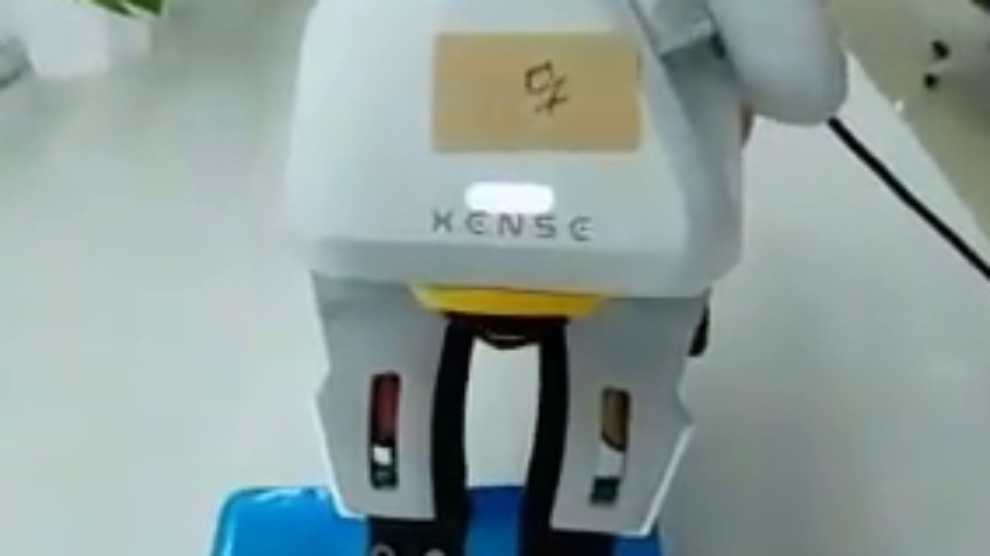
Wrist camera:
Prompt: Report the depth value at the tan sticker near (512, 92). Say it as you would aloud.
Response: Nine centimetres.

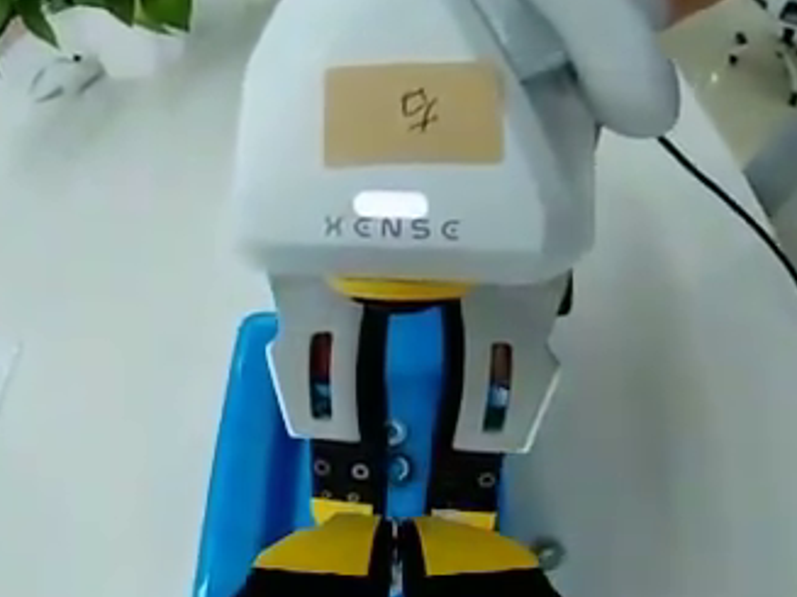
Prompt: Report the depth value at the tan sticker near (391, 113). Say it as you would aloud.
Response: Seven centimetres.

